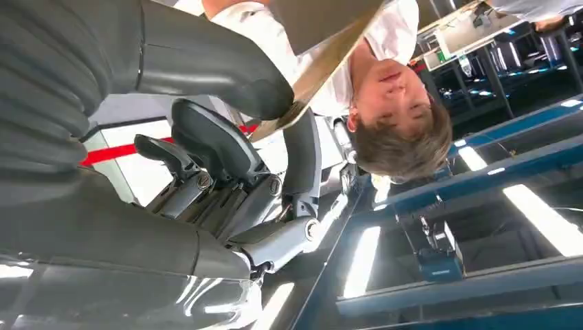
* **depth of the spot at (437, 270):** 210 cm
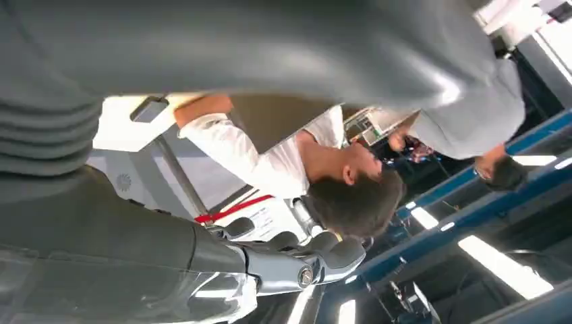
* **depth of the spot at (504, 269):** 251 cm
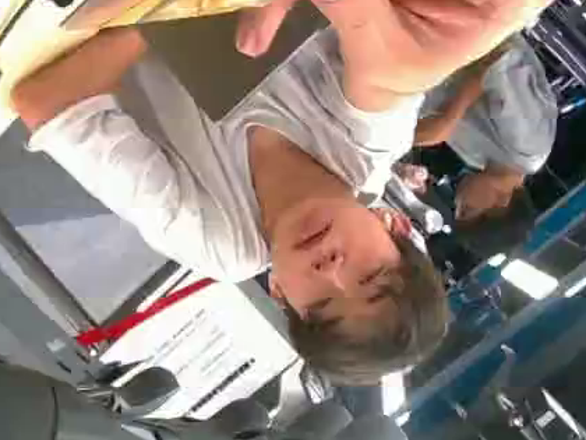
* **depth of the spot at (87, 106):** 68 cm
